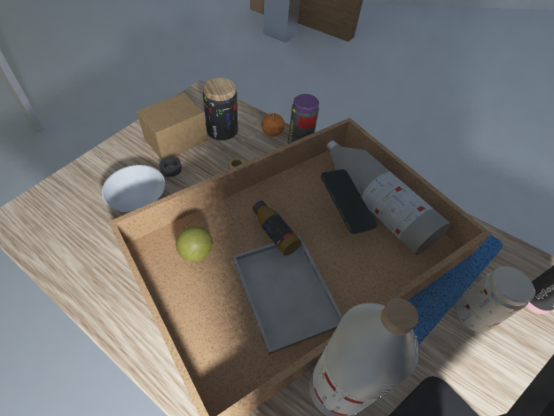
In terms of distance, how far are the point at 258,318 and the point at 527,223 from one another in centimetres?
182.9

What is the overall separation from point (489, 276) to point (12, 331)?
164.8cm

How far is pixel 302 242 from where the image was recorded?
28.95 inches

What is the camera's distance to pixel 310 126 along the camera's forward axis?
857mm

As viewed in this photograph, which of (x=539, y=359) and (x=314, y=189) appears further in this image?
(x=314, y=189)

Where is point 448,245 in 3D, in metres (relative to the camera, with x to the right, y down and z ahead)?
(0.354, 0.076, 0.774)

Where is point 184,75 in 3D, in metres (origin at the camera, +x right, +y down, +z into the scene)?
(-0.658, -0.940, 2.546)

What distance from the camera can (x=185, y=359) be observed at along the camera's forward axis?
0.595 meters

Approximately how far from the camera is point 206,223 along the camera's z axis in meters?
0.764

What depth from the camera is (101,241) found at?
0.724 m

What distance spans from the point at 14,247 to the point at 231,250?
1.434 feet

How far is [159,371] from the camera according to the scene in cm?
58.4

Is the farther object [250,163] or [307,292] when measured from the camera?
[250,163]

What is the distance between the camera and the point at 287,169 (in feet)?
2.878

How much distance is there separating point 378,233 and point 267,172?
0.279m

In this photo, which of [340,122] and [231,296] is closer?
[231,296]

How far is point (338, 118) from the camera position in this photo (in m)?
2.348
